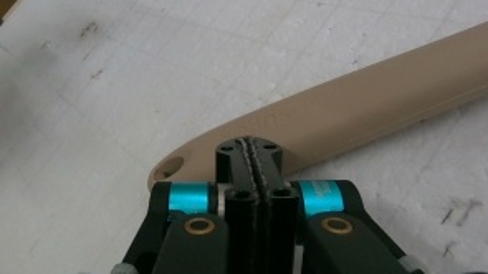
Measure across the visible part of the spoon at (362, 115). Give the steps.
Actual size ≈ 2.1 cm
Edge pixels: (346, 75), (373, 141)
Apparent size = sqrt((373 - 346)^2 + (141 - 75)^2) = 71 px
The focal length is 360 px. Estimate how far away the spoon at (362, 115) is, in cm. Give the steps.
Depth = focal length * actual size / apparent size = 360 * 2.1 / 71 = 10.6 cm
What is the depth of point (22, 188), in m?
0.196
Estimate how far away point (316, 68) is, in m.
0.129
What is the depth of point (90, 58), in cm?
22.6
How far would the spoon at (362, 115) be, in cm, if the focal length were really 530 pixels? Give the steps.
Depth = focal length * actual size / apparent size = 530 * 2.1 / 71 = 15.7 cm
